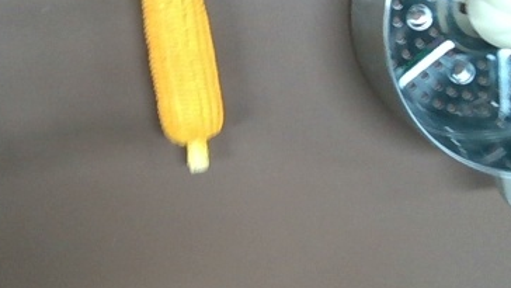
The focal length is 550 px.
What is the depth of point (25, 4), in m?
0.434
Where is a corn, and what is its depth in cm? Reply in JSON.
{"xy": [176, 24], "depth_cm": 40.8}
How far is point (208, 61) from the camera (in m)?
0.423
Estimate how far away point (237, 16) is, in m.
0.436
